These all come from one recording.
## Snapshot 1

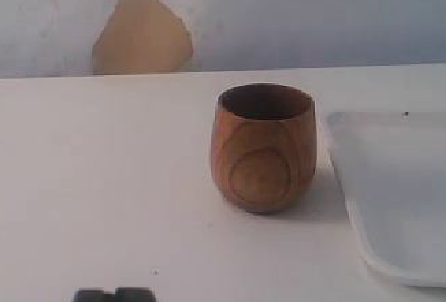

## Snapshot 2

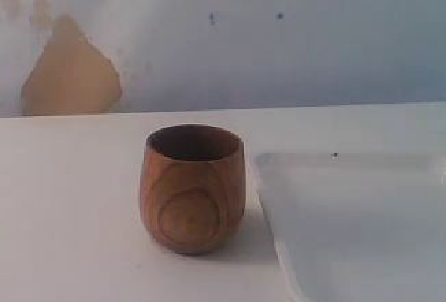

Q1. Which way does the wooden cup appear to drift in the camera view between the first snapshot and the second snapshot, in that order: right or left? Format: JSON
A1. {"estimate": "left"}

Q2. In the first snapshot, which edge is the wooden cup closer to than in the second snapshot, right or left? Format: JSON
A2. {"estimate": "right"}

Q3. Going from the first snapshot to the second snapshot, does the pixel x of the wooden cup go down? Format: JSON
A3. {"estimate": "yes"}

